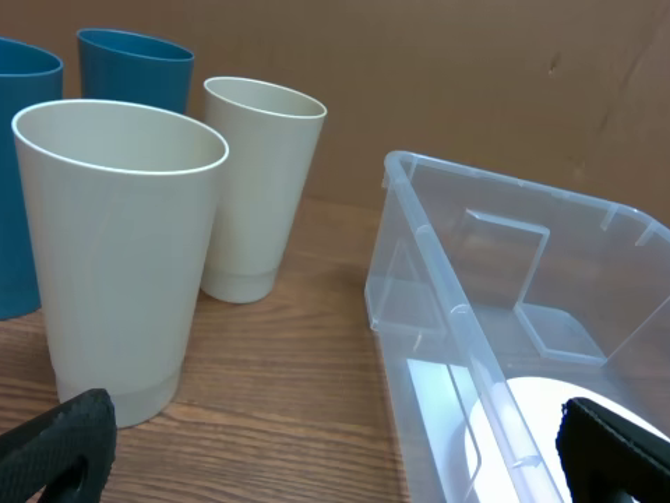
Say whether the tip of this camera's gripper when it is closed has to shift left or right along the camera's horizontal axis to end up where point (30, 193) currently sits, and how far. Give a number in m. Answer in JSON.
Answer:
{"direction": "left", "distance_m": 0.129}

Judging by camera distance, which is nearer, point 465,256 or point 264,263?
point 264,263

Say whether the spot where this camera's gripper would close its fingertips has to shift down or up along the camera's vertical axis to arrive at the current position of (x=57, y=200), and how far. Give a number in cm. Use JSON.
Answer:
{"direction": "up", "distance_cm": 5.5}

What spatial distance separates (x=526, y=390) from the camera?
0.33 meters

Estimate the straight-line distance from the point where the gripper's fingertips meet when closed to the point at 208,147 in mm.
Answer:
179

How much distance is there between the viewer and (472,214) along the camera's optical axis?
16.86 inches

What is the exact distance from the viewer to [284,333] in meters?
0.37

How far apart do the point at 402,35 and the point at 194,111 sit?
0.27m

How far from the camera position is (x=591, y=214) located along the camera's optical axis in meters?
0.44

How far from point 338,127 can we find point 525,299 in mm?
305

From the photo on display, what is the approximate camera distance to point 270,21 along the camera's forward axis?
51.7 centimetres

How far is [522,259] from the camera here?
0.45 meters

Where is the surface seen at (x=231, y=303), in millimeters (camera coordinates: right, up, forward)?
(-88, -44, 383)

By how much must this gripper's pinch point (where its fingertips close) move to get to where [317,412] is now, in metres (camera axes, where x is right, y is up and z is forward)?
(-0.012, -0.076, 0.213)

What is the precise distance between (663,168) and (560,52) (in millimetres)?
235

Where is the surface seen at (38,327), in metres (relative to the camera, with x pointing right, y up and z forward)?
(-0.203, -0.052, 0.311)

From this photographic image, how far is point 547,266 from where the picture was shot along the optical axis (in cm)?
46.3

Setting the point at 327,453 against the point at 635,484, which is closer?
the point at 635,484

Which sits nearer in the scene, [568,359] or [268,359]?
[268,359]

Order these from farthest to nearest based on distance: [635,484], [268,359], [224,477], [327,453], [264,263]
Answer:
[264,263], [268,359], [327,453], [224,477], [635,484]

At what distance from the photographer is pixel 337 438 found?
0.966 feet

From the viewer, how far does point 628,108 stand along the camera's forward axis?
574 mm

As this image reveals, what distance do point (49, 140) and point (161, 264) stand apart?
8.1 centimetres

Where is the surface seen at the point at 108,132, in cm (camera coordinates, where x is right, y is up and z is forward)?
(-11.9, 6.3, 23.9)

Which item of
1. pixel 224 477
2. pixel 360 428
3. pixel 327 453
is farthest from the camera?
pixel 360 428

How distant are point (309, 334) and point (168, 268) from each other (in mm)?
181

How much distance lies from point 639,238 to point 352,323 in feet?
0.96
